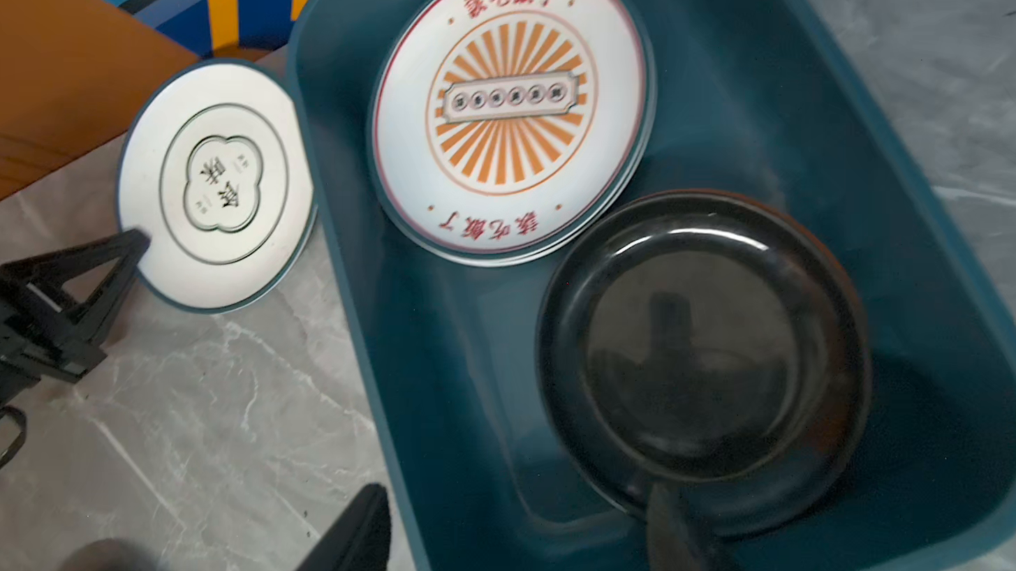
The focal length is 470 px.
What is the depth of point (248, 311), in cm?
35.7
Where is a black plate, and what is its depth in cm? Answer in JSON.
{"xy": [702, 335], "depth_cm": 23.5}
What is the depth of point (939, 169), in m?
0.236
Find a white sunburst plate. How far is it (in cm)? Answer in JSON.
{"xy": [512, 117], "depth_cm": 29.1}
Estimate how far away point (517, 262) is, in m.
0.268
